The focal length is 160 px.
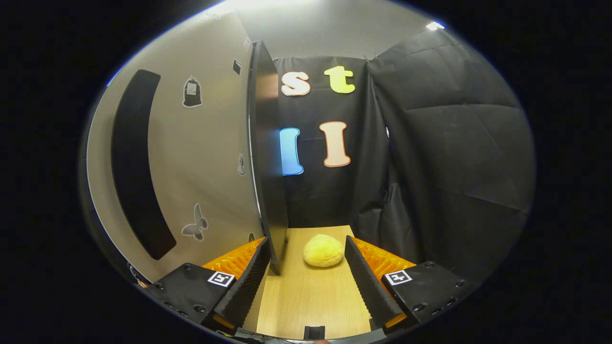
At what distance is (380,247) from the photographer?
0.742 meters

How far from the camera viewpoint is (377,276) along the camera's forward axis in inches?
2.78

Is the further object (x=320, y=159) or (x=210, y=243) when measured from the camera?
(x=320, y=159)

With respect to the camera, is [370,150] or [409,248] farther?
[370,150]

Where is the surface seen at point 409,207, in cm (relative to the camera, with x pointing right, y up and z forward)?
(52.0, -18.2, 63.6)

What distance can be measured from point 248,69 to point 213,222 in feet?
1.356

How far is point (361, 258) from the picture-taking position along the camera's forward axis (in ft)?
0.312

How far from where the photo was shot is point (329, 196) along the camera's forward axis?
897 millimetres

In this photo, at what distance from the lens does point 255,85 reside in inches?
12.17

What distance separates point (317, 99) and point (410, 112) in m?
0.553

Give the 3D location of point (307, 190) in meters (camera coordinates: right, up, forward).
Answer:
(0.000, -0.102, 0.890)

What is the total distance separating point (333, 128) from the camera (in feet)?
2.807

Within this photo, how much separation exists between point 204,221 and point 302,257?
20.09 inches

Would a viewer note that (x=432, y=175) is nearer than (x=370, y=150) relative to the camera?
Yes

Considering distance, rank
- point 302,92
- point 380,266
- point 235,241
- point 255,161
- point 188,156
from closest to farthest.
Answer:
1. point 380,266
2. point 188,156
3. point 235,241
4. point 255,161
5. point 302,92

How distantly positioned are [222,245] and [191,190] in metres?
0.110

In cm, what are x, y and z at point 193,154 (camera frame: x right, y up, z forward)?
(-13.8, 3.0, 14.8)

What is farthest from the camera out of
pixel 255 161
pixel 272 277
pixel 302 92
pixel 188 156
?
pixel 302 92

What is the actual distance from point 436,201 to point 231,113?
0.762 meters

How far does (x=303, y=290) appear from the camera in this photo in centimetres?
35.8

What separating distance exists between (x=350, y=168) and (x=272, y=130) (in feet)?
1.793

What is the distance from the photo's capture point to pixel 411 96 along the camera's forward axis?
0.514 meters

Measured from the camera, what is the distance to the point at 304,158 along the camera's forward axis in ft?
2.854
